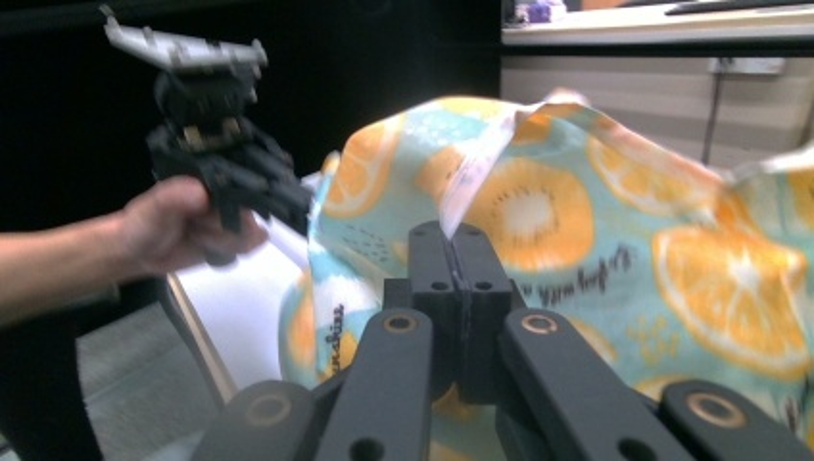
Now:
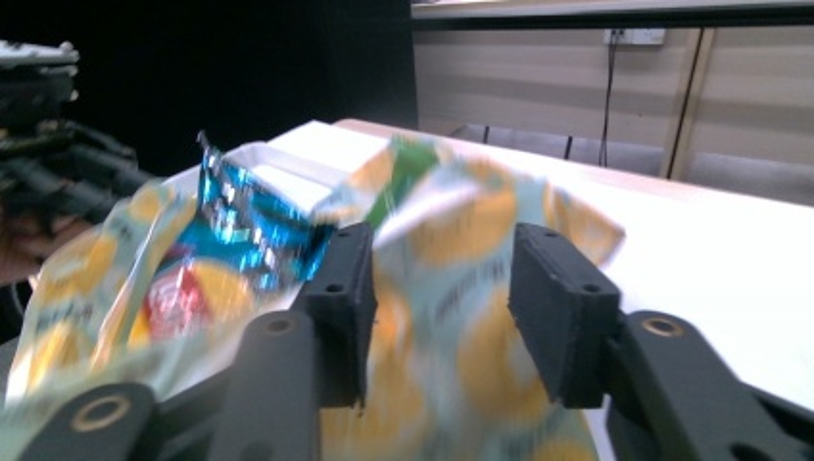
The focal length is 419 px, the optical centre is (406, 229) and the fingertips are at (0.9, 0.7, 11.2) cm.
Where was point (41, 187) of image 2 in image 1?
[247, 184]
